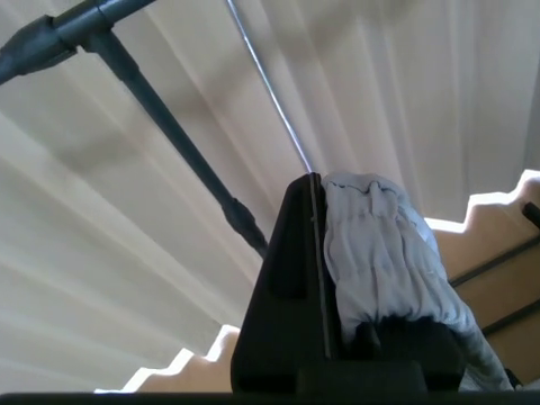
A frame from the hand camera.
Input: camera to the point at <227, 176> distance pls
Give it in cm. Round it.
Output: 79 cm
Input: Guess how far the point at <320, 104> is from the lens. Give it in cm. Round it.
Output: 73 cm
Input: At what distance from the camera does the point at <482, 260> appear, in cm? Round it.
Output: 109 cm
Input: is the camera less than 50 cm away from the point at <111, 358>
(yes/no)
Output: No
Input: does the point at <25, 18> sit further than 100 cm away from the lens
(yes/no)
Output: No
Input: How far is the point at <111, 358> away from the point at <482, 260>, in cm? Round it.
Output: 120 cm
